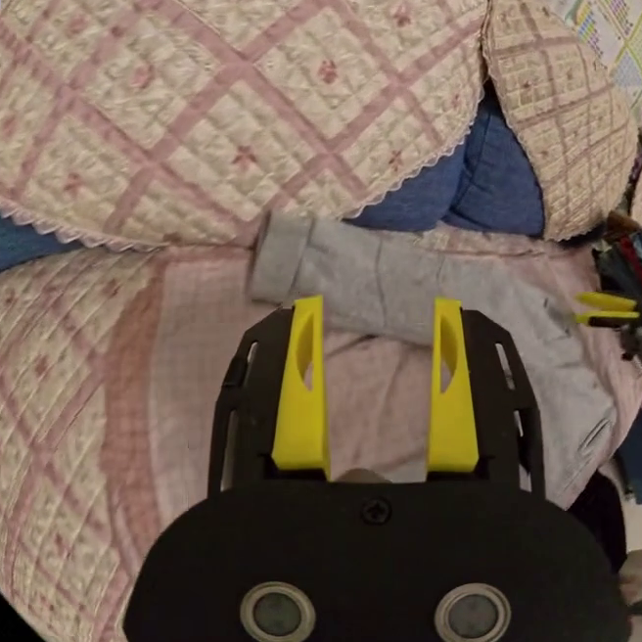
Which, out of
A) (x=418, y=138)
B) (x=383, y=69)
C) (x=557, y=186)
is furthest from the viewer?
(x=557, y=186)

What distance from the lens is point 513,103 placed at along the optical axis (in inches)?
19.97

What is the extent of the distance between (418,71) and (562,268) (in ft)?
3.385

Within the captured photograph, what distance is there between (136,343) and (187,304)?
122 mm

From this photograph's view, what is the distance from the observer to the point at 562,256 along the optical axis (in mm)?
933

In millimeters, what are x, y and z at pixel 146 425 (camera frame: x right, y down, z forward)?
(-292, 170, 396)

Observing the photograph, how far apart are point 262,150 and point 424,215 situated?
1.523 feet

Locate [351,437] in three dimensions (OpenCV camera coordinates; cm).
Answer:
(4.7, 20.0, 45.0)

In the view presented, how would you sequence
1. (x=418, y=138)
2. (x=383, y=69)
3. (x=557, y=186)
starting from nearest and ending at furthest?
(x=383, y=69)
(x=418, y=138)
(x=557, y=186)

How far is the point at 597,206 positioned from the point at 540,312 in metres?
0.769

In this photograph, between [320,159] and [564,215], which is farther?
[564,215]

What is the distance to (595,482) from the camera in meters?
0.463

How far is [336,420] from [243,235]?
0.400 metres

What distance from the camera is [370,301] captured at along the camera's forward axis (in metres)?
0.585

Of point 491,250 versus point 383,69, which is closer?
point 383,69

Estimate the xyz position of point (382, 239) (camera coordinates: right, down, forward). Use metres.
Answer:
(0.149, -0.204, 0.656)

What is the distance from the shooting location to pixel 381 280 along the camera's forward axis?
61.4 centimetres

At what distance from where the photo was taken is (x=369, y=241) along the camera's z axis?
0.635 metres

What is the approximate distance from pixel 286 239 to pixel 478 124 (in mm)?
654

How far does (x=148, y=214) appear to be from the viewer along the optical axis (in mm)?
453

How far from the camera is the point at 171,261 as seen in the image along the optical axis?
0.529 metres

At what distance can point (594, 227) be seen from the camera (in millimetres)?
860
